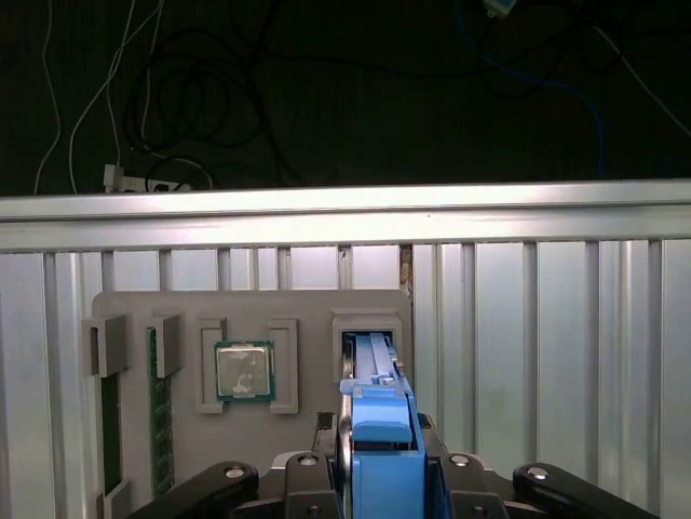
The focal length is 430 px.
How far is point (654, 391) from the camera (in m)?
0.276
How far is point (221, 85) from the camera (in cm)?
111.6
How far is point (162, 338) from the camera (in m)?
0.254
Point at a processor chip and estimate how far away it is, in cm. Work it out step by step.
Pixel: (243, 362)
Edge pixels: (245, 342), (245, 399)
Apparent size = 399 - 342 = 57 px
True size: about 3.6 cm
Distance from the camera = focal length * true size / apparent size = 430 * 3.6 / 57 = 27.2 cm
